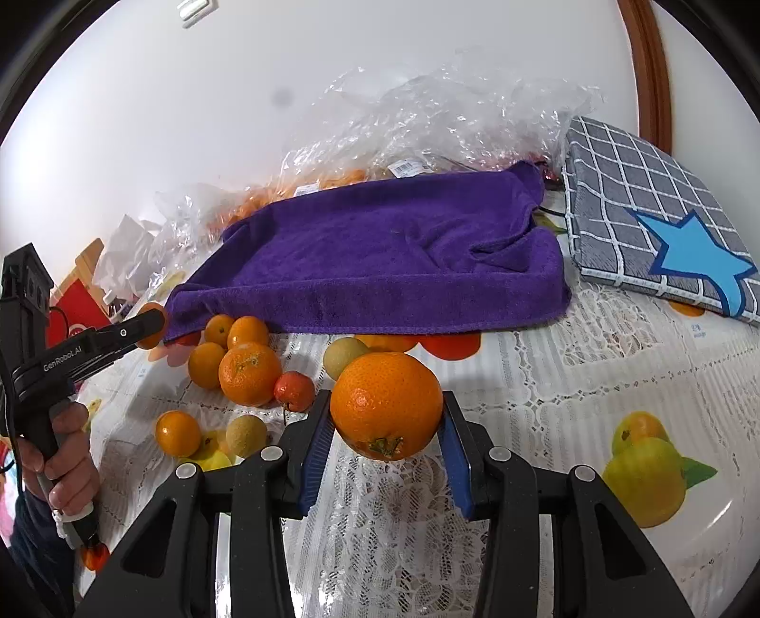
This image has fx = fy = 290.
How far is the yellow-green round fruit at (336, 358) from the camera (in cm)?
16.1
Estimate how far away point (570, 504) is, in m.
0.054
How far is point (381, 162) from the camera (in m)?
0.373
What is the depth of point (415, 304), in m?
0.174
